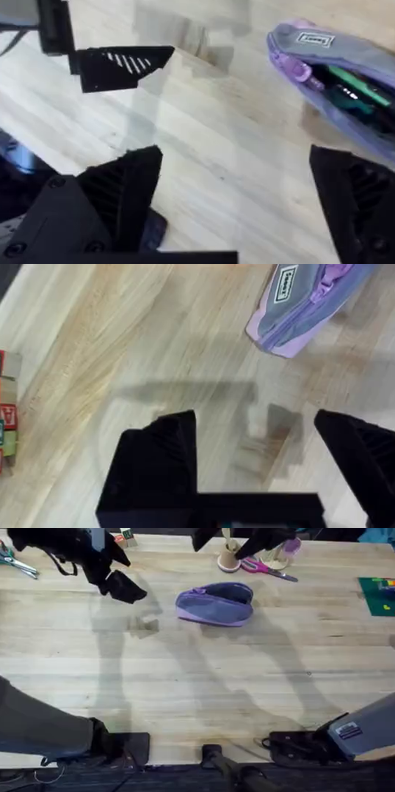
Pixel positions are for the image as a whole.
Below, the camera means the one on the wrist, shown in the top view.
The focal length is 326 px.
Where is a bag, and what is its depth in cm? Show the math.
Location: (363, 87)
Edge pixels: (330, 118), (386, 49)
Apparent size = √((386 − 330)² + (118 − 49)²) = 89 px
True size ≈ 9.3 cm
Distance = focal length × true size / apparent size = 326 × 9.3 / 89 = 34.1 cm
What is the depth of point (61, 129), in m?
0.668
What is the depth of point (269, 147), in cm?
47.1
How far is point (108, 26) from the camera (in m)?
0.565
